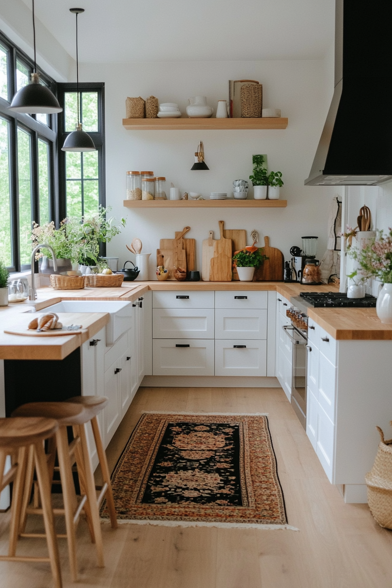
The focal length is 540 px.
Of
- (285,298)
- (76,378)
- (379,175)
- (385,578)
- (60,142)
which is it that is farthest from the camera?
(60,142)

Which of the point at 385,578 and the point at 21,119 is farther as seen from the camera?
the point at 21,119

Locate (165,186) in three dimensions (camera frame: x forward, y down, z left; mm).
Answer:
(5234, -1051, 297)

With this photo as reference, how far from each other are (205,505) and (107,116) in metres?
3.86

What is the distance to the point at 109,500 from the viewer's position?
2389 mm

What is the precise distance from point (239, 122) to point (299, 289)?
1684 millimetres

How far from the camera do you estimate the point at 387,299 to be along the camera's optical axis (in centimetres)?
269

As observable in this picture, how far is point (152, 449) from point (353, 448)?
1.30 metres

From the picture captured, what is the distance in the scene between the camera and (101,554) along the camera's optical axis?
2.13 meters

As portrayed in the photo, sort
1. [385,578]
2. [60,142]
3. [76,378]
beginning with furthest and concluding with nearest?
1. [60,142]
2. [76,378]
3. [385,578]

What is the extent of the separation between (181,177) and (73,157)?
1.10m

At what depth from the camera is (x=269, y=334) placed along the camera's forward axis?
4.64m

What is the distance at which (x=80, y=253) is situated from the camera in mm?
4682

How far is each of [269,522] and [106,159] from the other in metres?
3.83

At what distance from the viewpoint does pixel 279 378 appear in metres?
4.53

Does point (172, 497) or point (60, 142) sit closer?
point (172, 497)

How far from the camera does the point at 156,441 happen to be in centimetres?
345

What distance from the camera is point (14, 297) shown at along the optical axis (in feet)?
11.0

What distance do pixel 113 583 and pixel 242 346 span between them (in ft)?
9.16

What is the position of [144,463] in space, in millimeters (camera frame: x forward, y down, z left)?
(3121, 979, 298)

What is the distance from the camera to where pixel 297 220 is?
17.0 ft

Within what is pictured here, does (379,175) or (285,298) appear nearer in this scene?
(379,175)

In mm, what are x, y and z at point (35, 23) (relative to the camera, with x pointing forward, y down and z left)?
(4170, -2113, 1250)
